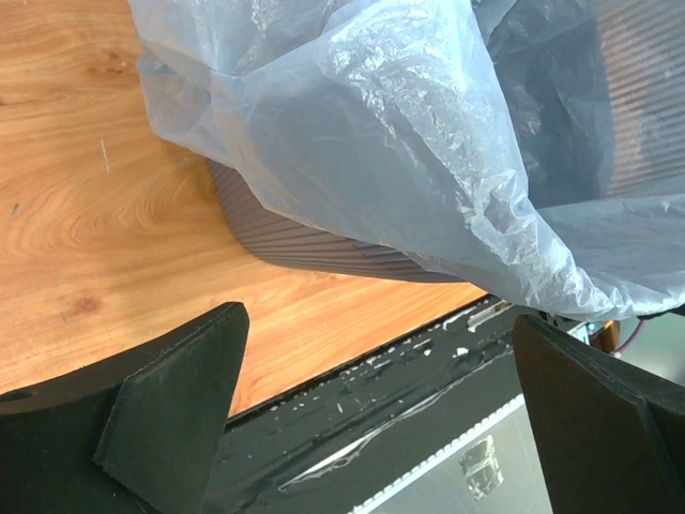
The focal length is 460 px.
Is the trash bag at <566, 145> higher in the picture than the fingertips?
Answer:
yes
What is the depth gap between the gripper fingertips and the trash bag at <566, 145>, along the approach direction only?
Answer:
approx. 0.176 m
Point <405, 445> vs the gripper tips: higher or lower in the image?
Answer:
lower
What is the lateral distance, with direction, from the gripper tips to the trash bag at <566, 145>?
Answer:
right 0.121 m
